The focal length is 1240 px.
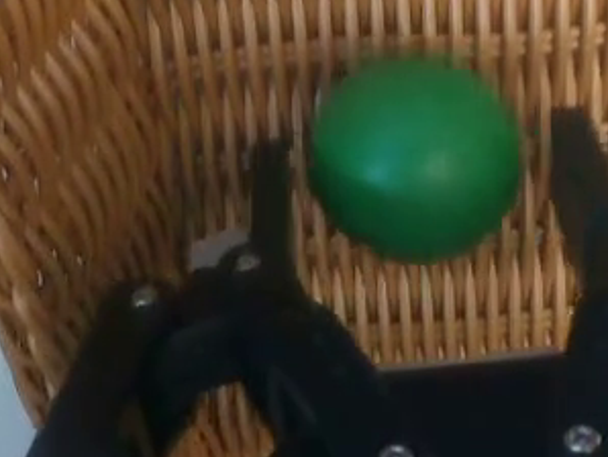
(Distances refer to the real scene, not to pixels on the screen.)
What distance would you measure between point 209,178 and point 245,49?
0.109 feet

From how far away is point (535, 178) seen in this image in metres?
0.29

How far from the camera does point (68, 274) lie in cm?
26.3

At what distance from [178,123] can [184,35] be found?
0.02 meters

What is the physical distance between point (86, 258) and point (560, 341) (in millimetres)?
119

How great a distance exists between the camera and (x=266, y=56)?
27.7 centimetres

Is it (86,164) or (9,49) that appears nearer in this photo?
(9,49)

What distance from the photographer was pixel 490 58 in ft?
0.90

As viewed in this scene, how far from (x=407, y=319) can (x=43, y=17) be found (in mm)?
116

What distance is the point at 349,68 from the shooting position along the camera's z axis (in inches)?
10.88

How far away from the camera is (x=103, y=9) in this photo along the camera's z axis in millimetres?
268

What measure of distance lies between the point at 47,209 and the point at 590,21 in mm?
120

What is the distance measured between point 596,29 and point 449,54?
31 millimetres

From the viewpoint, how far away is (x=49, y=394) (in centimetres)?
26.5

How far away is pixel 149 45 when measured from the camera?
0.28 m

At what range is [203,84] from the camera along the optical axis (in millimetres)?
282

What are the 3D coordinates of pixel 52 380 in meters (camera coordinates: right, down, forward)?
(-0.054, 0.033, 0.264)

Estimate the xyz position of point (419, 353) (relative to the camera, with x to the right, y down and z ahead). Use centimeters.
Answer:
(3.0, 3.2, 31.6)

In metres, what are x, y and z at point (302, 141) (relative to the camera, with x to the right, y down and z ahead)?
(0.000, -0.020, 0.286)
